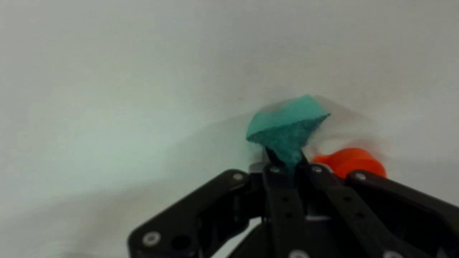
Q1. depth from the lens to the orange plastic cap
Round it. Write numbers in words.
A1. Eighteen centimetres

